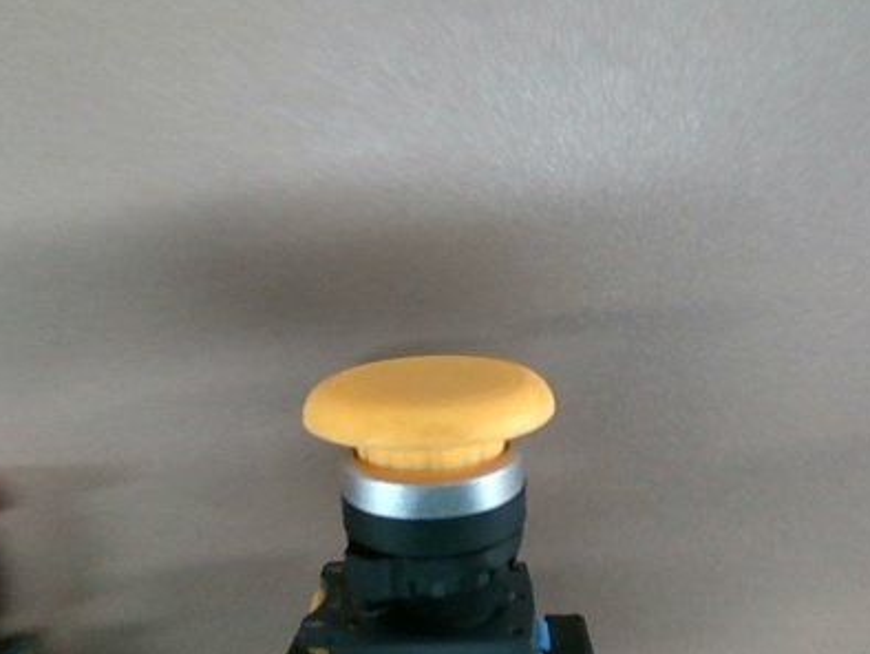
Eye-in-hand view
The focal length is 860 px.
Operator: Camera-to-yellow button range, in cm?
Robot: approx. 13.5 centimeters
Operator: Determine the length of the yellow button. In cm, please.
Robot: approx. 4.1 centimeters
